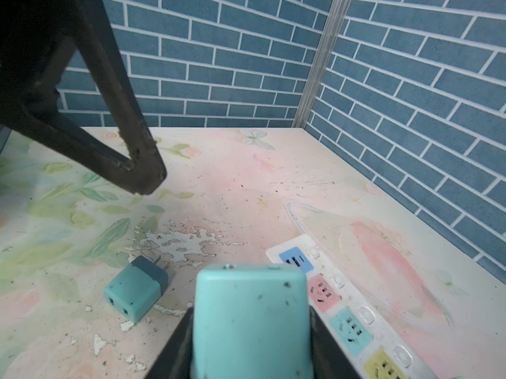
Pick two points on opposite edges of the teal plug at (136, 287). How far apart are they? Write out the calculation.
Actual span ≈ 4.5 cm
Opposite edges: (120, 272), (154, 303)
Span in the image = sqrt((154 - 120)^2 + (303 - 272)^2) = 46 px
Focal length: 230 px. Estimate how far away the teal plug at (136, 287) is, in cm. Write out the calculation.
Depth = focal length * actual span / span in the image = 230 * 4.5 / 46 = 22.5 cm
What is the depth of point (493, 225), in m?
0.418
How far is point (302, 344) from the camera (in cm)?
7.6
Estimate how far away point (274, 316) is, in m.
0.077
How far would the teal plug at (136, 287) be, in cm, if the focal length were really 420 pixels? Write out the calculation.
Depth = focal length * actual span / span in the image = 420 * 4.5 / 46 = 41.1 cm
